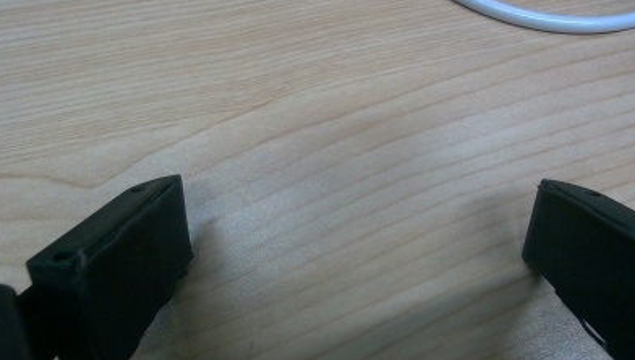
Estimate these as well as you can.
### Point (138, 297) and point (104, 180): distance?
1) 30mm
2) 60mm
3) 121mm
2

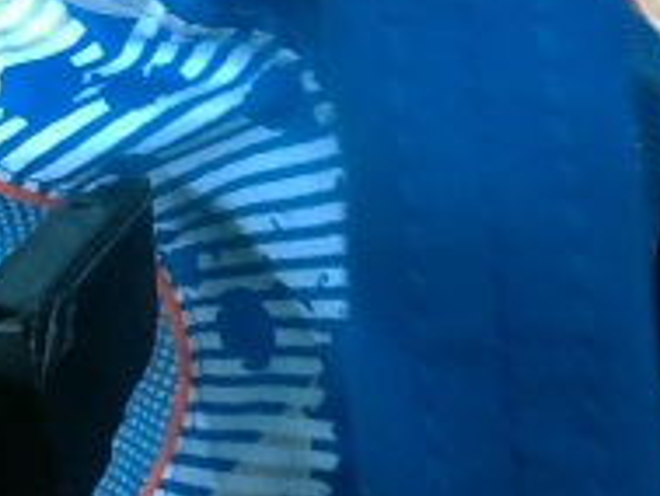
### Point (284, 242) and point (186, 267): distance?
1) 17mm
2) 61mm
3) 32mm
1

